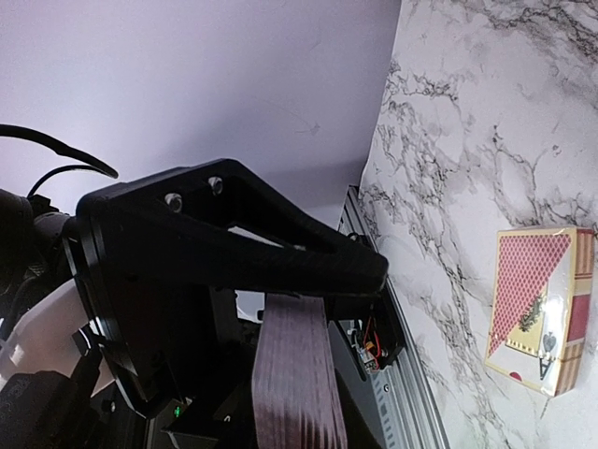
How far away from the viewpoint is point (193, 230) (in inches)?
3.05

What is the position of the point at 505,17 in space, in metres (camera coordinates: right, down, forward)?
(0.164, -0.156, 0.173)

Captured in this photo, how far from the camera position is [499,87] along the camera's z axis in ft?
0.639

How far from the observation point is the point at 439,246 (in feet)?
0.923

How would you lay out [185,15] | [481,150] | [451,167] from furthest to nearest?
[185,15] → [451,167] → [481,150]

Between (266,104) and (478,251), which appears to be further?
(266,104)

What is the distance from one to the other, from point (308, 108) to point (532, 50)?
361mm

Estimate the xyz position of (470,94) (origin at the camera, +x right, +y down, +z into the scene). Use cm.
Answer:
(15.3, -10.9, 23.2)

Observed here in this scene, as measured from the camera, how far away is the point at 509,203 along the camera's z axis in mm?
191

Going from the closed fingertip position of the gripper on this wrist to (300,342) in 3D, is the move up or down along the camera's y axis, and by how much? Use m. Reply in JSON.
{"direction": "up", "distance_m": 0.017}

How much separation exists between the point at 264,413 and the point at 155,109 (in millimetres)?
491

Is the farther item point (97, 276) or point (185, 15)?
point (185, 15)

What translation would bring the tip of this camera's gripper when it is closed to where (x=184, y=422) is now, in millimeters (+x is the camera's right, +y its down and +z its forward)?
(-47, 33, 21)

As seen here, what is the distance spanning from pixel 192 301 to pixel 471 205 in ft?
0.735

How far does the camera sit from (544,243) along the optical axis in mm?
139

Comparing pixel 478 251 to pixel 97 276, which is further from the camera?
pixel 478 251

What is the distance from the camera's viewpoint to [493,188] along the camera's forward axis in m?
0.208

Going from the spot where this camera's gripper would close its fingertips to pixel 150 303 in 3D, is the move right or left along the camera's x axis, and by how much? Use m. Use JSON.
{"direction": "left", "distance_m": 0.050}

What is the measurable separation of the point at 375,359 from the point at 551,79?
348 millimetres

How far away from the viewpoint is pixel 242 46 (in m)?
0.413

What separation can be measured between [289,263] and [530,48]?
22.4cm

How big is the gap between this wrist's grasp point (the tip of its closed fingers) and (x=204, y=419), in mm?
55

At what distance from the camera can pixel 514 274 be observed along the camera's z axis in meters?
0.161

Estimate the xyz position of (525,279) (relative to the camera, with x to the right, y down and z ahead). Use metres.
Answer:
(0.136, 0.033, 0.151)

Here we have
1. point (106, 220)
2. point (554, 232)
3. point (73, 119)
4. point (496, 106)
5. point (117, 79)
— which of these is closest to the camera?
point (106, 220)

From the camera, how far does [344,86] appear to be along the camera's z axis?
46.6cm

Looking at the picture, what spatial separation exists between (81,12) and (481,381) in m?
0.637
